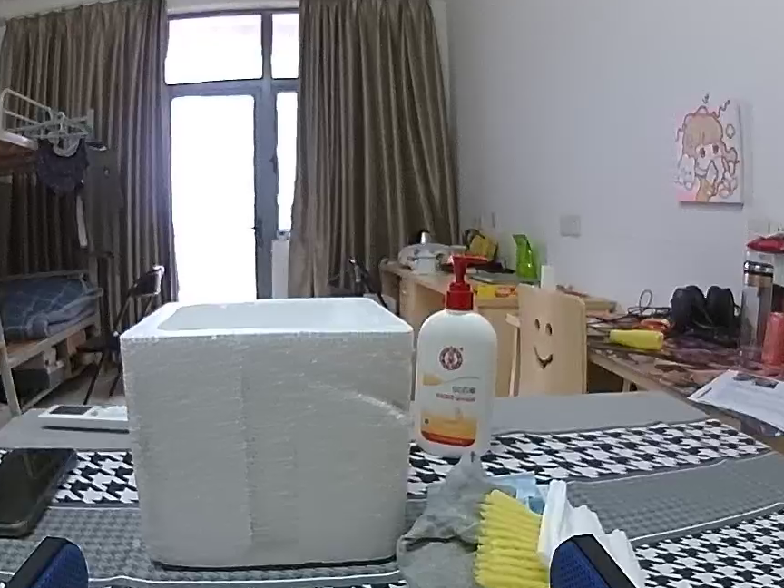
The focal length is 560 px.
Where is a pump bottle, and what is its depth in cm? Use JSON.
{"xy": [453, 380], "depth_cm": 52.0}
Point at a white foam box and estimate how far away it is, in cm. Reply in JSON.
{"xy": [273, 429], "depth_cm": 33.6}
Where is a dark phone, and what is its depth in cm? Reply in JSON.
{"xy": [13, 490], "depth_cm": 43.7}
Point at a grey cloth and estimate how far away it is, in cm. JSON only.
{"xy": [453, 583], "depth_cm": 30.5}
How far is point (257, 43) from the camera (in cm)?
354.2
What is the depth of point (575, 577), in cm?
9.6
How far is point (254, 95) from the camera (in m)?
3.630
